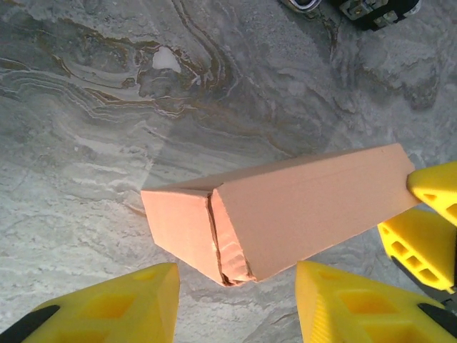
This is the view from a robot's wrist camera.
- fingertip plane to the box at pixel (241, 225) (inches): 0.6
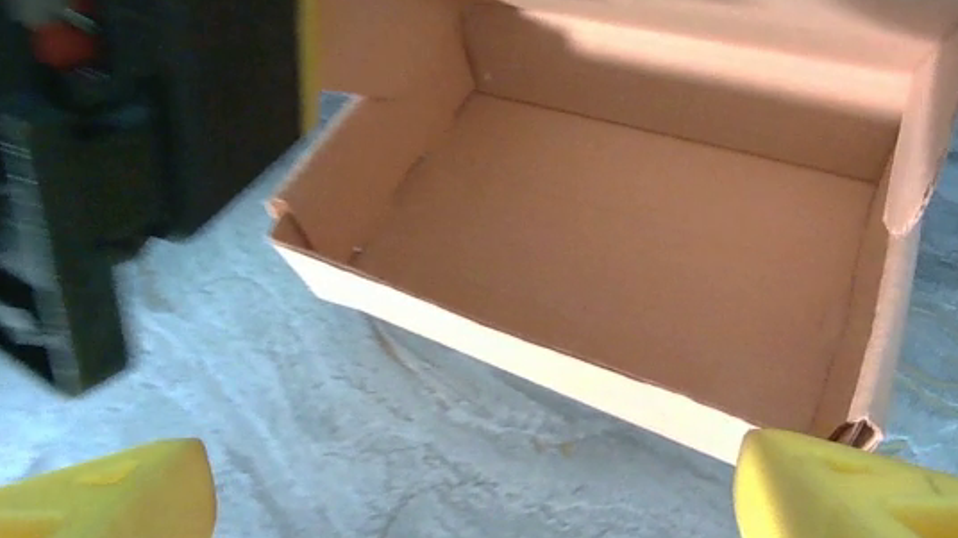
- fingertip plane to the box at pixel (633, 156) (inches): 5.7
